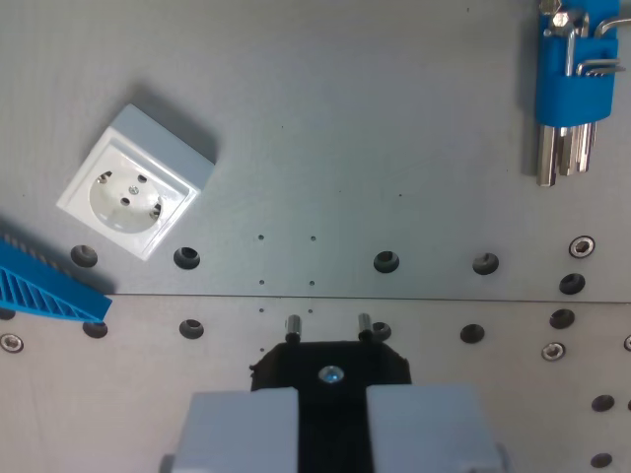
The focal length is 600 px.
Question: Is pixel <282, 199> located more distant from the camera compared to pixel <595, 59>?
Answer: yes

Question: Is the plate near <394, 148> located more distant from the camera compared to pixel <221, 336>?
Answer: no

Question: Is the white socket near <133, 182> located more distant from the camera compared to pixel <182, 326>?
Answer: no

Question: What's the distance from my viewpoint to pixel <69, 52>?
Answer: From the lens, pixel <69, 52> is about 14.0 inches away.

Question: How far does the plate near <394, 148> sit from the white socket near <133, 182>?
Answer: A straight line from the white socket near <133, 182> to the plate near <394, 148> would be 6.2 inches long.

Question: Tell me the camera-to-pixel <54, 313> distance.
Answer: Along the camera's viewing axis, pixel <54, 313> is 15.7 inches out.

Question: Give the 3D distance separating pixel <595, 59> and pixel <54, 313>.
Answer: Straight-line distance, pixel <595, 59> to pixel <54, 313>: 14.0 inches.

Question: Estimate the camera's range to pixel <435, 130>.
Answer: Pixel <435, 130> is at a depth of 14.9 inches.

